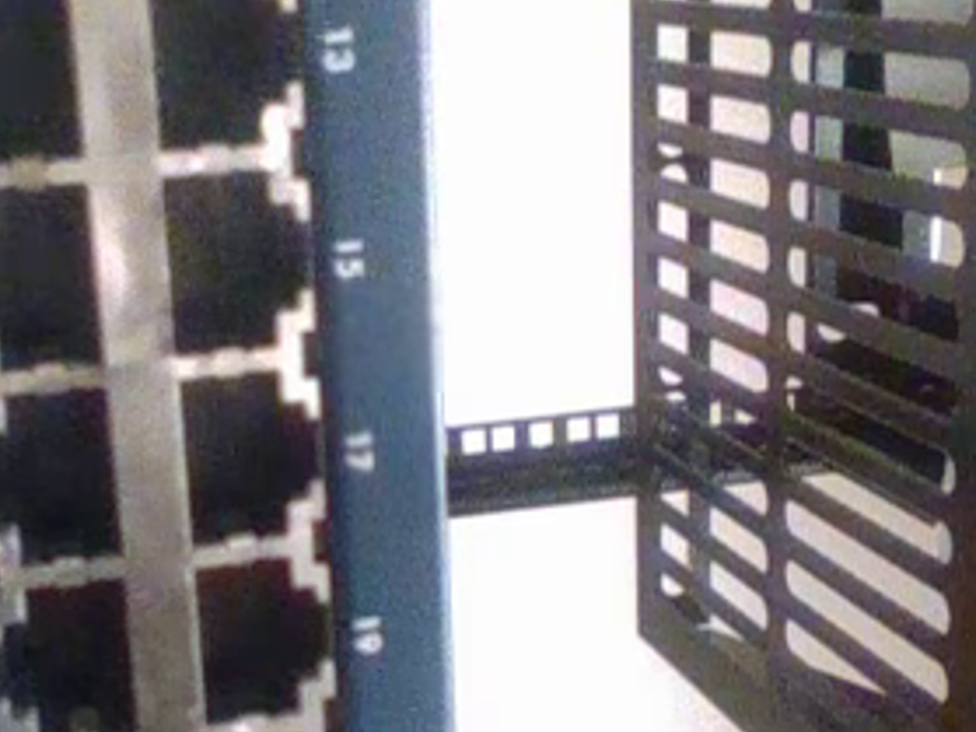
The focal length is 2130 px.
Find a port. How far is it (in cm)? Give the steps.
Pixel: (250, 443)
Opposite edges: (253, 376), (253, 534)
Span in the image = 534 - 376 = 158 px
Real span ~ 1.2 cm
Depth = focal length * real span / span in the image = 2130 * 1.2 / 158 = 16.2 cm
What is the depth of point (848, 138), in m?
0.439
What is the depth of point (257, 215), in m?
0.148
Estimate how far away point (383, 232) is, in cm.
15.0
